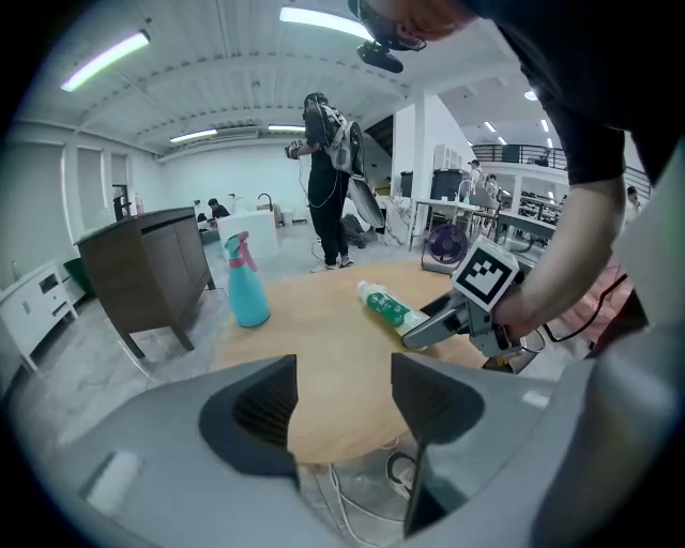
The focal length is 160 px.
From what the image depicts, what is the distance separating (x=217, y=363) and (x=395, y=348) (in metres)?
0.328

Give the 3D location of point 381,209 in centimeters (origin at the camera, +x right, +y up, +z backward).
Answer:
(63.0, 110.1, -251.7)

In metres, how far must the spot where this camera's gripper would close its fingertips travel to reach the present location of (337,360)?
0.175

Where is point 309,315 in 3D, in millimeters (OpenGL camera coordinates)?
(-77, -91, -362)

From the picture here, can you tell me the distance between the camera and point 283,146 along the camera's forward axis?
3750 millimetres

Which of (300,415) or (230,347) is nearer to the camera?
(300,415)

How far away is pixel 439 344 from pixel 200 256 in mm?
1554

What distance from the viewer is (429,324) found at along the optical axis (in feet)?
0.684

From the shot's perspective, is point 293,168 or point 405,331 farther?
point 293,168

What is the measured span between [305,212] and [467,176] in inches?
171.52

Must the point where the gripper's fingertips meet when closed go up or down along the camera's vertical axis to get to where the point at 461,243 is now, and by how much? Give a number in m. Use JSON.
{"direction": "up", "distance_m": 0.172}

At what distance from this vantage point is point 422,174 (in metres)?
2.087

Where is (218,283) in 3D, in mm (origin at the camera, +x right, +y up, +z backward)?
(-1230, -72, -1368)

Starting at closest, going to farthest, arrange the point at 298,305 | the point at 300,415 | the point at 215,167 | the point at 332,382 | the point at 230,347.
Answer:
the point at 300,415, the point at 332,382, the point at 230,347, the point at 298,305, the point at 215,167

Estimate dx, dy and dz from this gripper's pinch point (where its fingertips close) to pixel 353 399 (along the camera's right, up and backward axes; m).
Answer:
(0.007, -0.122, -0.086)

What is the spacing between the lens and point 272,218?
1877mm

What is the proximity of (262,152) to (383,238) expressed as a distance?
4.249 m

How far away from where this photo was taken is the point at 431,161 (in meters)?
2.053

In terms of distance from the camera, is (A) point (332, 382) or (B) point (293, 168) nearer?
(A) point (332, 382)

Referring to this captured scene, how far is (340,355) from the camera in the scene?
0.871 feet

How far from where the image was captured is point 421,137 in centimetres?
186.3

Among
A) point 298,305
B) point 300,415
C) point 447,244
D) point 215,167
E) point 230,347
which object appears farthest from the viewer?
point 215,167

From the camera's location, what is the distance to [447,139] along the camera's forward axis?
268.9cm

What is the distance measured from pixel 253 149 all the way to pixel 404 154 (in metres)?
3.986

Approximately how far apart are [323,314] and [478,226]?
3.650 meters

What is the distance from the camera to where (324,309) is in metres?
0.382

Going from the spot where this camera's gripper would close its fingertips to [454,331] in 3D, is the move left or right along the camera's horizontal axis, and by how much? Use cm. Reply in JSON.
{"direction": "right", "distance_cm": 14.5}
